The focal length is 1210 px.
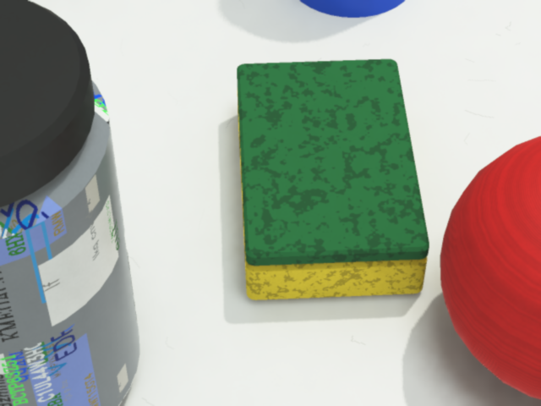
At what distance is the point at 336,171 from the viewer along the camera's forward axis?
1.277 feet

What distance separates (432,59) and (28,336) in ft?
0.719

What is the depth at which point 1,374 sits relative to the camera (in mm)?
309

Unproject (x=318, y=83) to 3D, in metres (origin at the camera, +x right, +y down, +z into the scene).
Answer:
(0.016, -0.041, 0.416)

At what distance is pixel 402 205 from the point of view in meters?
0.380

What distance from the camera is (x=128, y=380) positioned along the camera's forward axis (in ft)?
1.159

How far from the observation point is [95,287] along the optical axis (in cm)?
30.9

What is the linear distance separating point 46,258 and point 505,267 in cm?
12.0

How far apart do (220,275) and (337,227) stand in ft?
0.146

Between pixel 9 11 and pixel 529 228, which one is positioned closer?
pixel 9 11

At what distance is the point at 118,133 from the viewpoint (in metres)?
0.435

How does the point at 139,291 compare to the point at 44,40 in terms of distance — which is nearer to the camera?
the point at 44,40

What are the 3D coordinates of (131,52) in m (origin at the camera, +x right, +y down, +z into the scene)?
(-0.053, -0.057, 0.463)

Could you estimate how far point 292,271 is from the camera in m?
0.373

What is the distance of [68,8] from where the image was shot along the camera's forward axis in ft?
1.574

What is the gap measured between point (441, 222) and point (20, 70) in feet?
0.578

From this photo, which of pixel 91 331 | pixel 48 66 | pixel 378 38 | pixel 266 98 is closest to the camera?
pixel 48 66
